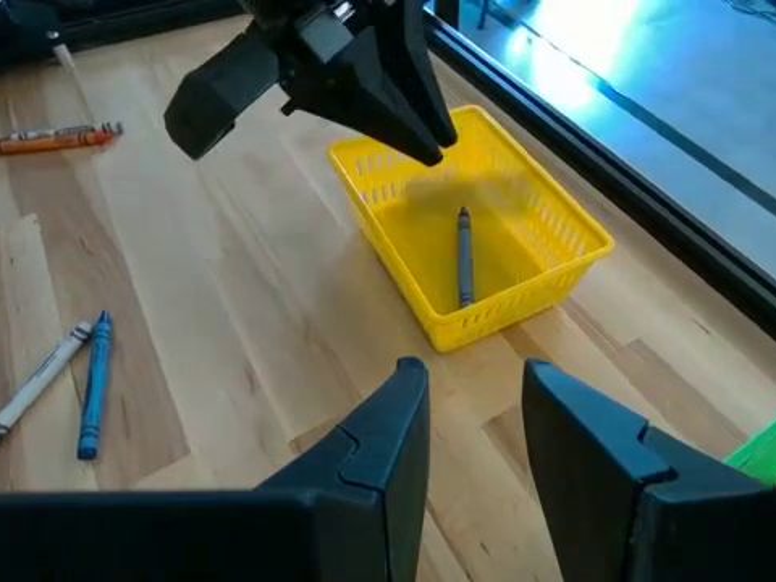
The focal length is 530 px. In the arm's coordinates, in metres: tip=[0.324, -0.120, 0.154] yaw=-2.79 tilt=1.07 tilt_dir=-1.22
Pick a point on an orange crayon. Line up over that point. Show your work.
Orange crayon: pixel (94, 138)
Spot straight below the gripper: (453, 571)
Error right in the image ≈ -0.281 m
Error up in the image ≈ 0.302 m
Image right, in the arm's axes = (cos(yaw), sin(yaw)) = (cos(-2.79), sin(-2.79)) = (-0.939, -0.344)
Image up, in the arm's axes = (-sin(yaw), cos(yaw)) = (0.344, -0.939)
Move = error right * image right + error up * image up = -0.281 * (-0.939, -0.344) + 0.302 * (0.344, -0.939) = (0.368, -0.187) m
New position = tip + move = (0.324, -0.120) + (0.368, -0.187) = (0.692, -0.307) m
Distance to move = sqrt(0.368^2 + (-0.187)^2) = 0.413 m
Lined up before the move (within 0.02 m)? 0.413 >= 0.02, so no
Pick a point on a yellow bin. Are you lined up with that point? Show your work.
Yellow bin: pixel (540, 241)
Spot straight below the gripper: (453, 571)
Error right in the image ≈ 0.058 m
Error up in the image ≈ 0.185 m
Image right, in the arm's axes = (cos(yaw), sin(yaw)) = (cos(-2.79), sin(-2.79)) = (-0.939, -0.344)
Image up, in the arm's axes = (-sin(yaw), cos(yaw)) = (0.344, -0.939)
Move = error right * image right + error up * image up = 0.058 * (-0.939, -0.344) + 0.185 * (0.344, -0.939) = (0.009, -0.194) m
New position = tip + move = (0.324, -0.120) + (0.009, -0.194) = (0.333, -0.314) m
Distance to move = sqrt(0.009^2 + (-0.194)^2) = 0.194 m
Lined up (within 0.02 m)? 0.194 >= 0.02, so no
